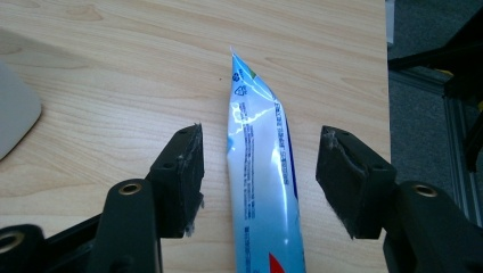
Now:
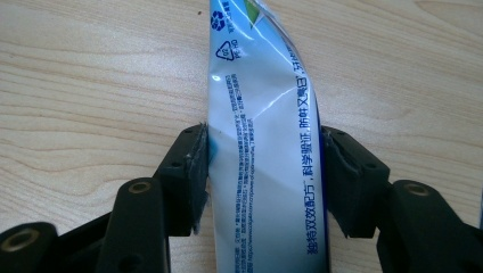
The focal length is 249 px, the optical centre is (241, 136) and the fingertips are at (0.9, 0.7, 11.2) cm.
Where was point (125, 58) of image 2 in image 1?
[176, 100]
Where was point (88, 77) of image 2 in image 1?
[153, 109]
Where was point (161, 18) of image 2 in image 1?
[198, 81]
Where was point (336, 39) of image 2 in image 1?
[298, 95]
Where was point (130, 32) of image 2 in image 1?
[179, 87]
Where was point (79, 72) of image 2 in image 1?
[148, 106]
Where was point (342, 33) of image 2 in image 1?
[301, 92]
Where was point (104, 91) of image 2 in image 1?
[163, 117]
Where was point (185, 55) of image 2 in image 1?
[210, 100]
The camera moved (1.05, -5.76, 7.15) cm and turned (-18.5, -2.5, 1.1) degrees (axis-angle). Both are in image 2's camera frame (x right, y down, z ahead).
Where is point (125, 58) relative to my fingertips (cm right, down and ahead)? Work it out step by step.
Same point in image 1: (176, 100)
Lens distortion: small
Without the rotation = (176, 100) rotated by (18.5, 2.5, -1.1) degrees = (180, 13)
Shift in x = 180 - 125 = 55 px
Pixels from centre = 180 - 241 = -61 px
Depth = (focal length · move right - pixels from centre · move ahead) / shift = (249 · 1.05 - (-61) · 7.15) / 55 = (261.45 - (-436.15)) / 55 = 697.6 / 55 = 12.7 cm
Right of the camera = (x - centre x) · depth / focal length = (125 - 241) · 12.7 / 249 = -5.9 cm
Down from the camera = (y - centre y) · depth / focal length = (58 - 136) · 12.7 / 249 = -4.0 cm
From the fingertips = (right, down, depth) - fingertips = (-5.9, -4.0, 12.7) - (0.9, 0.7, 11.2) = (-6.8, -4.7, 1.5) cm
Between the fingers? no
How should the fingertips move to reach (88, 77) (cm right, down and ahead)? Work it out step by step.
Same point in image 1: (153, 109)
Lens distortion: small
Without the rotation = (153, 109) rotated by (18.5, 2.5, -1.1) degrees = (156, 24)
Shift in x = 156 - 88 = 68 px
Pixels from centre = 156 - 241 = -85 px
Depth = (focal length · move right - pixels from centre · move ahead) / shift = (249 · 1.05 - (-85) · 7.15) / 68 = (261.45 - (-607.75)) / 68 = 869.2 / 68 = 12.8 cm
Right of the camera = (x - centre x) · depth / focal length = (88 - 241) · 12.8 / 249 = -7.9 cm
Down from the camera = (y - centre y) · depth / focal length = (77 - 136) · 12.8 / 249 = -3.0 cm
From the fingertips = (right, down, depth) - fingertips = (-7.9, -3.0, 12.8) - (0.9, 0.7, 11.2) = (-8.8, -3.7, 1.6) cm
Between the fingers? no
